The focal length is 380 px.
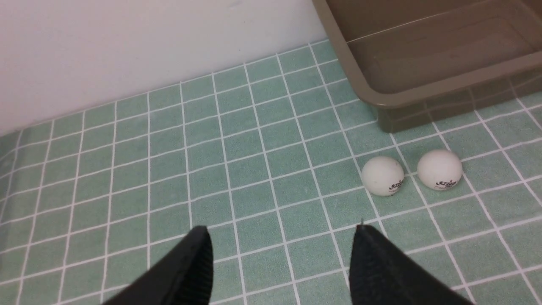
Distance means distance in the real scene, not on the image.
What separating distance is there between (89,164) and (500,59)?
1.723 feet

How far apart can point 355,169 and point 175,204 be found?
0.20 meters

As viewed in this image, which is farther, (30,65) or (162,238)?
(30,65)

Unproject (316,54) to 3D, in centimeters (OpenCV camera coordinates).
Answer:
(6.1, -14.2, 53.0)

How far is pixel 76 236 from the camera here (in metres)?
0.43

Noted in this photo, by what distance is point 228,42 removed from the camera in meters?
0.52

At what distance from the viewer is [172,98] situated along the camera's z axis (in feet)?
1.75

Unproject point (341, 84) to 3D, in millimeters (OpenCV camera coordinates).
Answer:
(88, -94, 490)

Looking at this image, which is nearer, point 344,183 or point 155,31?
point 344,183

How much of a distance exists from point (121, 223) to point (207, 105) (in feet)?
0.61

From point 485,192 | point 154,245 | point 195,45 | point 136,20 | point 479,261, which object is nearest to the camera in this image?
point 479,261

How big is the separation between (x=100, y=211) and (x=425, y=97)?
373mm

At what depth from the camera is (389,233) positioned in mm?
368

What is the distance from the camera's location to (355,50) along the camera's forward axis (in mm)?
517

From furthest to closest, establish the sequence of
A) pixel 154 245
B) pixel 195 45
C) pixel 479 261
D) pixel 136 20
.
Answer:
pixel 195 45 > pixel 136 20 > pixel 154 245 > pixel 479 261

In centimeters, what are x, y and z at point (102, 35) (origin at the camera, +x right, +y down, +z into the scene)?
(-21.3, -15.2, 47.9)

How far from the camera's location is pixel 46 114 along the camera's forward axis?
21.93 inches

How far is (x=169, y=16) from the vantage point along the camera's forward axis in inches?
18.73

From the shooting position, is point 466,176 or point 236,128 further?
point 236,128

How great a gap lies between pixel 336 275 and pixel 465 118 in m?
0.23

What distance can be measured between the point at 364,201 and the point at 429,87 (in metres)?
0.13

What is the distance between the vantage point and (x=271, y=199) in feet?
1.36

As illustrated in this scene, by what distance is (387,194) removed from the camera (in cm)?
37.8
